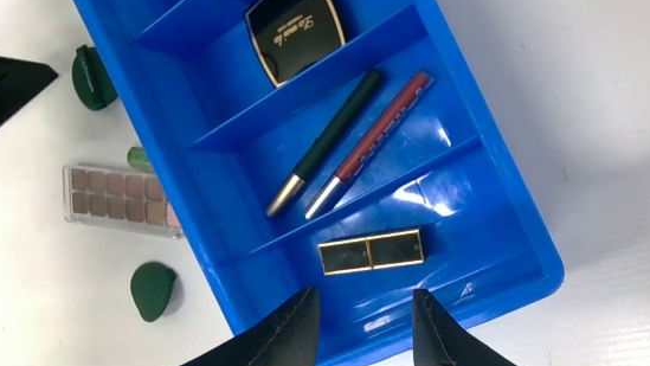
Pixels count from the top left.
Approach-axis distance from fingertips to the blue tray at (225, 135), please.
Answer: 17.4cm.
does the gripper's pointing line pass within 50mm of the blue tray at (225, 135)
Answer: No.
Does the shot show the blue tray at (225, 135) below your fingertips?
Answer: No.
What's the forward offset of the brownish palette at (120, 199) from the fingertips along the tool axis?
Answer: 20.3cm.
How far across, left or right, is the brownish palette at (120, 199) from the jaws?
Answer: Left 22.5cm.
